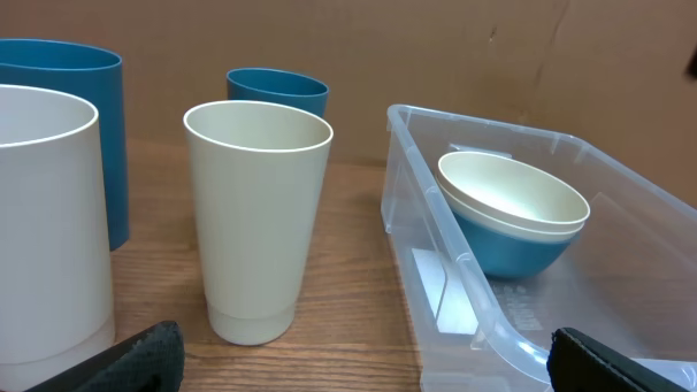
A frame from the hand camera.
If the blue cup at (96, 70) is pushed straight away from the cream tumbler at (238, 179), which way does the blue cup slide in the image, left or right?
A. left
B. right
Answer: A
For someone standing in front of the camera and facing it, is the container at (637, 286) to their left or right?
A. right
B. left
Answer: B
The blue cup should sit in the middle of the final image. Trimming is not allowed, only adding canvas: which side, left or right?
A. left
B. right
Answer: A
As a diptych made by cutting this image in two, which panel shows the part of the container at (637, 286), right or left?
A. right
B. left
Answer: A
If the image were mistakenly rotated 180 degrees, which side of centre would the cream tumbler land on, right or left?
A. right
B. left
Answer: A
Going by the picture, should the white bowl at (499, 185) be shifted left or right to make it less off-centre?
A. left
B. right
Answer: A
